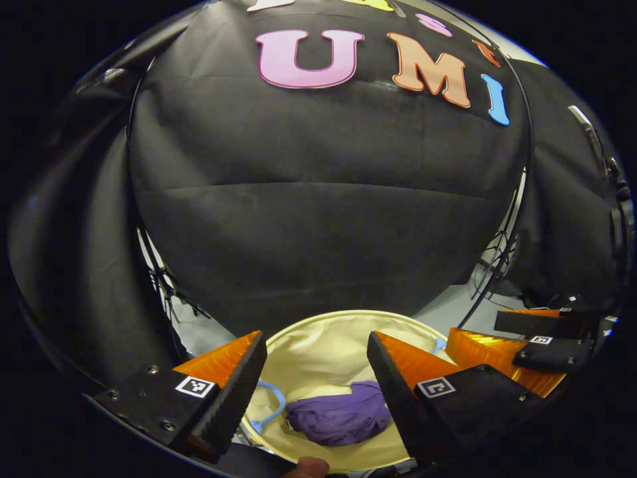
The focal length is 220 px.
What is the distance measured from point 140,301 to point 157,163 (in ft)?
1.252

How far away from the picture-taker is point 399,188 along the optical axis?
0.548 metres

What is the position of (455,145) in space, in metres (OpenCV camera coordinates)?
(0.416, -0.324, 0.487)

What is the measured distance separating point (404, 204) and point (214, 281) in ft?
2.061

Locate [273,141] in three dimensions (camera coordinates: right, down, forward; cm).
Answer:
(-10.5, -26.1, 44.5)

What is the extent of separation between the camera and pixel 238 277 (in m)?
0.594

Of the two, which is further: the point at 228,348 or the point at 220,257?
the point at 220,257

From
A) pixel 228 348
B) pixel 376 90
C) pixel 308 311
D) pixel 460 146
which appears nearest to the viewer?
pixel 228 348

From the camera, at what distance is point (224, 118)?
1.274 feet

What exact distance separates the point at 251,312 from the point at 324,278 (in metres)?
0.300

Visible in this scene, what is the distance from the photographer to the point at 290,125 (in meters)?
0.437

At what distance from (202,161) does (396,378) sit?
546 mm

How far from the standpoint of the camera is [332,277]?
66.6 centimetres

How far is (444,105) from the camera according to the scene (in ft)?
1.400

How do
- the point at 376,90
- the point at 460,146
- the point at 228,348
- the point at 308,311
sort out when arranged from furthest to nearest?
the point at 308,311, the point at 460,146, the point at 376,90, the point at 228,348

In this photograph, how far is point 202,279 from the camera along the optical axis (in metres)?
0.576

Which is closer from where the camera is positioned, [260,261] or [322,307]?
[260,261]

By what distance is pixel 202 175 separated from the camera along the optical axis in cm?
43.4

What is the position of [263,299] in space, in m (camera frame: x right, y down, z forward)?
(-0.183, 0.225, 0.659)

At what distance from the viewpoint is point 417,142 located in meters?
0.494

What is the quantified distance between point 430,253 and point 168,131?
35.81 inches

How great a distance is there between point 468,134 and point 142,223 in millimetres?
1003
